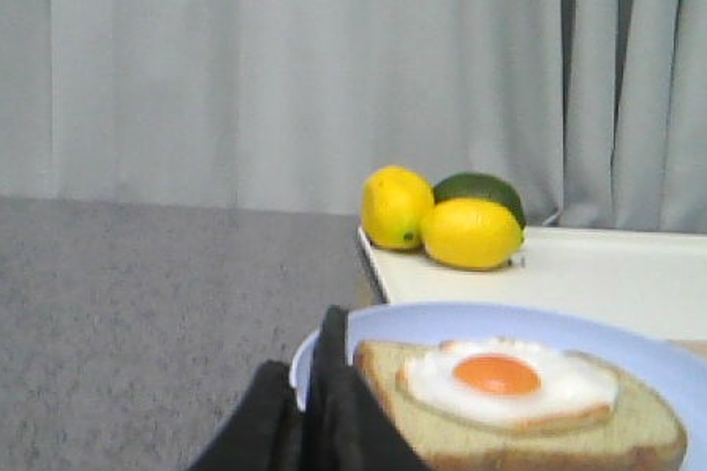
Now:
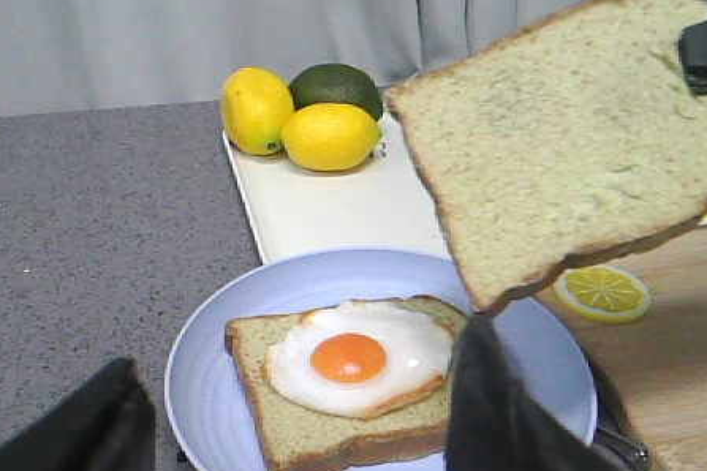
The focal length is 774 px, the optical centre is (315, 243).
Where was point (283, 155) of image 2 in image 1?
[419, 250]
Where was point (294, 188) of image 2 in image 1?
[429, 276]
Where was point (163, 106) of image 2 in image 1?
[301, 214]
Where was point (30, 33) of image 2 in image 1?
[193, 130]
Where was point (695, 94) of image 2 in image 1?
out of view
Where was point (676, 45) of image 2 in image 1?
out of view
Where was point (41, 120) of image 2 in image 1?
[186, 211]
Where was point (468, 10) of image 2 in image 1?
[614, 158]
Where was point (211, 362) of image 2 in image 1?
hidden
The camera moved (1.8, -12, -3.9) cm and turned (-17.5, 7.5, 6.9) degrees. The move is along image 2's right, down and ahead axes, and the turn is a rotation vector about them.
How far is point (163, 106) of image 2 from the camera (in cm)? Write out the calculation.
In image 1: (301, 214)
Lens distortion: small
Corrected for the turn = (301, 214) rotated by (17.5, -7.5, -6.9) degrees = (176, -26)
Shift in y = -26 − 106 = -132 px
Pixels from centre = -26 − 243 = -269 px
Depth = (focal length × move down − pixels from centre × move ahead) / shift = (774 × (-12) − (-269) × (-3.9)) / (-132) = (-9288 − 1049.1) / (-132) = -10337.1 / (-132) = 78.3 cm
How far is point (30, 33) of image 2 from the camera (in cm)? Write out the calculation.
In image 1: (193, 130)
Lens distortion: small
Corrected for the turn = (193, 130) rotated by (17.5, -7.5, -6.9) degrees = (38, -114)
Shift in y = -114 − 33 = -147 px
Pixels from centre = -114 − 243 = -357 px
Depth = (focal length × move down − pixels from centre × move ahead) / shift = (774 × (-12) − (-357) × (-3.9)) / (-147) = (-9288 − 1392.3) / (-147) = -10680.3 / (-147) = 72.7 cm
